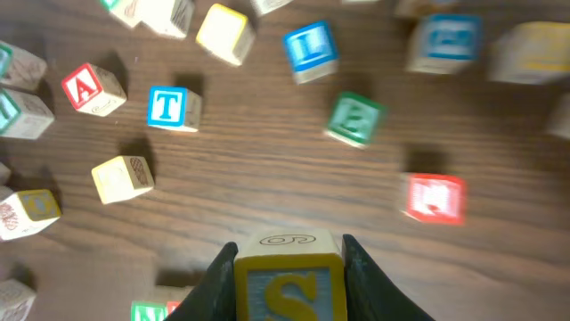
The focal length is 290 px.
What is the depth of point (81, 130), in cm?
26.4
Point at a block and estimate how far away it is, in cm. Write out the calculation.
Position in the image: (288, 262)
Opposite edges: (234, 275), (343, 275)
Span in the image = 343 − 234 = 109 px
True span ≈ 2.9 cm
Distance = focal length × true span ÷ span in the image = 290 × 2.9 ÷ 109 = 7.7 cm
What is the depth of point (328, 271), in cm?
7.6
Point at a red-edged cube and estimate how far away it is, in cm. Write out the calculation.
Position in the image: (434, 200)
Opposite edges: (432, 222), (435, 174)
Span in the image = √((435 − 432)² + (222 − 174)²) = 48 px
True span ≈ 3.2 cm
Distance = focal length × true span ÷ span in the image = 290 × 3.2 ÷ 48 = 19.3 cm
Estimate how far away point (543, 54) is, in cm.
18.4
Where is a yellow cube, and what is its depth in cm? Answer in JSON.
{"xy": [121, 176], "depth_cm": 22.4}
